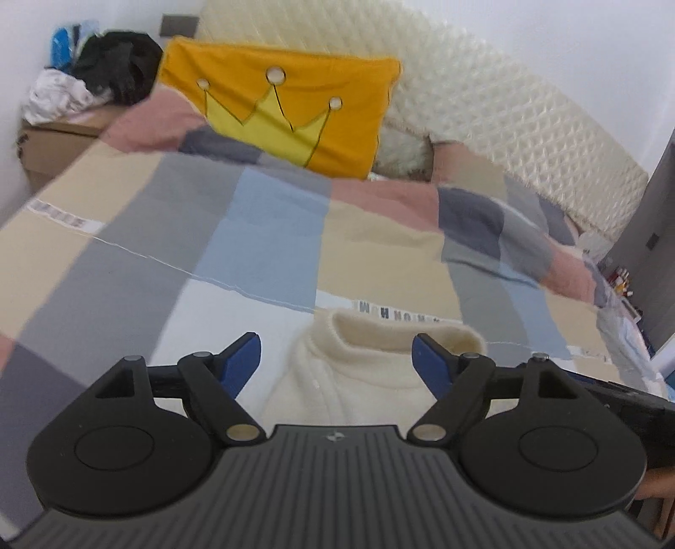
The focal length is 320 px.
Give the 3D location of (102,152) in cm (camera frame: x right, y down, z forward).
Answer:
(-43.4, -21.0, 44.0)

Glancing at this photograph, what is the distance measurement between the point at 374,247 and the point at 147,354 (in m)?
0.37

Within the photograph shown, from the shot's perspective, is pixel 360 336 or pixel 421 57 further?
pixel 421 57

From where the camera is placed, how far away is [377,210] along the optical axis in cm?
58.2

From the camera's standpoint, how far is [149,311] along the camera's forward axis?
0.956ft

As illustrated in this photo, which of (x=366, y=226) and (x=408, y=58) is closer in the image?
(x=366, y=226)

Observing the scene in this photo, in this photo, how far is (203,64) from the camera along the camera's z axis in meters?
0.58

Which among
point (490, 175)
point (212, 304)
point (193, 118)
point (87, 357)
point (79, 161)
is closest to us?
point (87, 357)

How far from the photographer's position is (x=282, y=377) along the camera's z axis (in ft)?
0.98

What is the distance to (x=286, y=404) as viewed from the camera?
27.8 centimetres

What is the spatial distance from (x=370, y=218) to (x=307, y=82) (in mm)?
358

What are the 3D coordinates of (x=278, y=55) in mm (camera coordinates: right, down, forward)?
(-135, -486, 606)

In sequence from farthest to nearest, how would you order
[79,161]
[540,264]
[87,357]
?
[540,264] > [79,161] > [87,357]

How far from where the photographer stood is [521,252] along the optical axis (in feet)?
2.02

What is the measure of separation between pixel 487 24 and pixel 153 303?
3.350ft

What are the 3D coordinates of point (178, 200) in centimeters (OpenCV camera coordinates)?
(-23.6, -9.7, 42.3)

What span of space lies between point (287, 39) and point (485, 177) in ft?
2.08

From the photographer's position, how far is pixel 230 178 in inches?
18.96

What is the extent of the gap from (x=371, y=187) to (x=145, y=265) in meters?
0.48

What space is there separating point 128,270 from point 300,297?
0.706 feet

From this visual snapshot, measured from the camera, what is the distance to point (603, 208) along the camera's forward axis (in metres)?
0.85

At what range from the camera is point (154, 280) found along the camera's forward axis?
32.0 centimetres

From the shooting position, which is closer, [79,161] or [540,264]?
[79,161]
